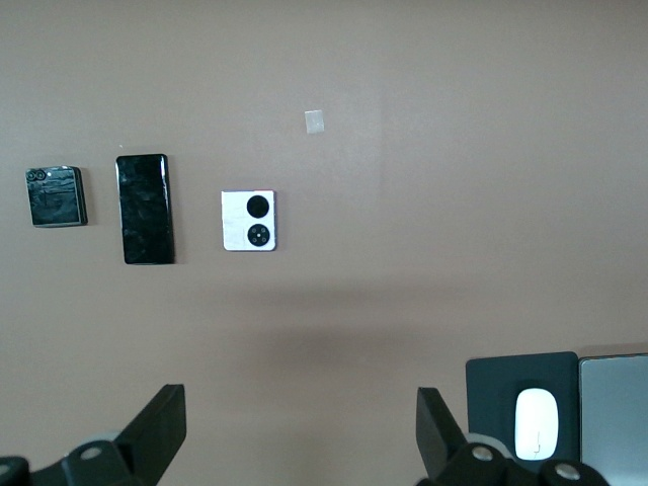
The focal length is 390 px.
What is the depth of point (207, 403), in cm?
59.9
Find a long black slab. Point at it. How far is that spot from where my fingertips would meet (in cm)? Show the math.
Where the fingertips would meet: at (302, 395), depth ≈ 16.4 cm
Long black slab: at (145, 209), depth ≈ 56.3 cm
Ahead = object depth − fingertip depth = 56.3 − 16.4 = 39.9 cm
Right of the fingertips ≈ -25.2 cm
Down from the fingertips ≈ -11.8 cm
Straight-line distance = √(ahead² + right² + down²) = √(39.9² + (-25.2)² + (-11.8)²) = 48.6 cm
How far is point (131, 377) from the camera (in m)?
0.599
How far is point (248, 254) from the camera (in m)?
0.569
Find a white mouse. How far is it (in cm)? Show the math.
Pixel: (537, 423)
Edge pixels: (514, 424), (558, 424)
Span in the image = 558 − 514 = 44 px
Real span ≈ 6.2 cm
Depth = focal length × real span / span in the image = 390 × 6.2 / 44 = 55.0 cm
